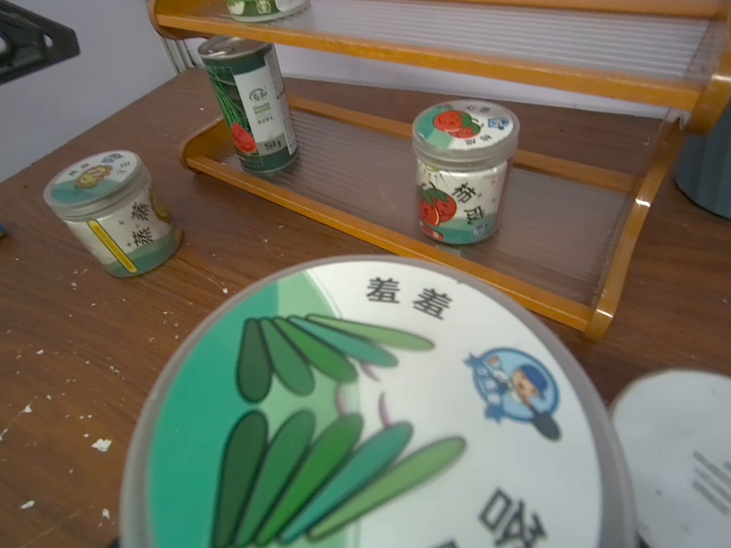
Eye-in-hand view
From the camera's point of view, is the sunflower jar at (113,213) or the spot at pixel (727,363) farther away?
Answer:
the sunflower jar at (113,213)
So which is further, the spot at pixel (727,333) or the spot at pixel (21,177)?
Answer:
the spot at pixel (21,177)
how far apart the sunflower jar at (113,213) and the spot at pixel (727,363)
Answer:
approx. 49.5 centimeters
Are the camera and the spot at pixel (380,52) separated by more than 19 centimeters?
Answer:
yes
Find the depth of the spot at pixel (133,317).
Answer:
approx. 34.1 centimeters
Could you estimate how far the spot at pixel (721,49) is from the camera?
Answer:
approx. 18.5 centimeters
